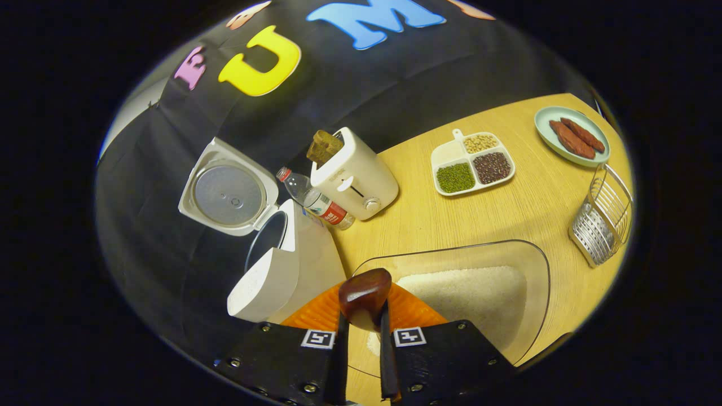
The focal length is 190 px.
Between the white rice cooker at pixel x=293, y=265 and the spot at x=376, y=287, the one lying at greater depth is the white rice cooker at pixel x=293, y=265.
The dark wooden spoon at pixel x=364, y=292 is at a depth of nine centimetres.
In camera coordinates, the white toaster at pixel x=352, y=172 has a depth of thirty-two centimetres.
